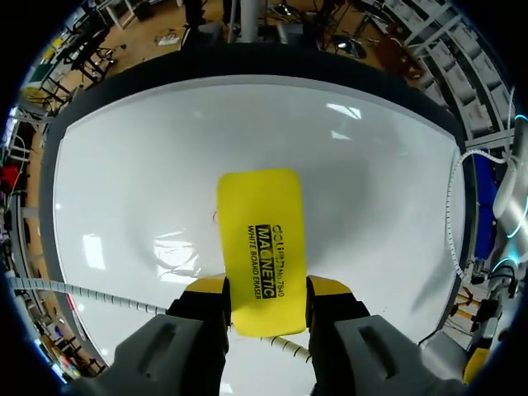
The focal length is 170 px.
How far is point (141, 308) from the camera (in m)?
0.146
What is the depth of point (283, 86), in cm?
16.8
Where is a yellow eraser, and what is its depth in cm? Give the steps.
Location: (259, 201)
Opposite edges: (223, 255), (303, 250)
Span in pixels = √((303 - 223)² + (255 - 250)²) = 80 px
Actual span ≈ 4.6 cm
Distance from the camera = focal length × actual span / span in pixels = 170 × 4.6 / 80 = 9.8 cm
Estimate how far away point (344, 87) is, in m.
0.176
